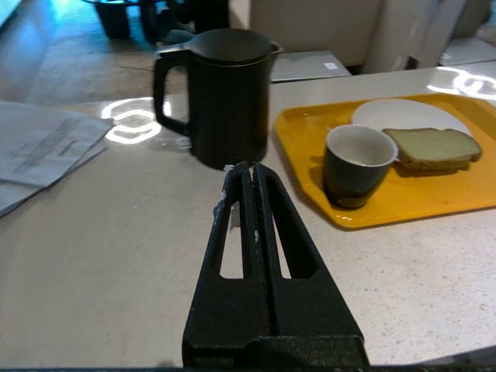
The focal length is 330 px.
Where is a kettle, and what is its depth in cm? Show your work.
Pixel: (224, 97)
Edge pixels: (203, 164), (221, 28)
Size in pixels = √((221 − 203)² + (164 − 28)²) = 137 px
Actual size ≈ 21.5 cm
Depth = focal length × actual size ÷ size in pixels = 330 × 21.5 ÷ 137 = 51.8 cm
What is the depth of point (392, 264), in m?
0.430
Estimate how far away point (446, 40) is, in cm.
164.5
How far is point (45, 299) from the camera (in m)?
0.400
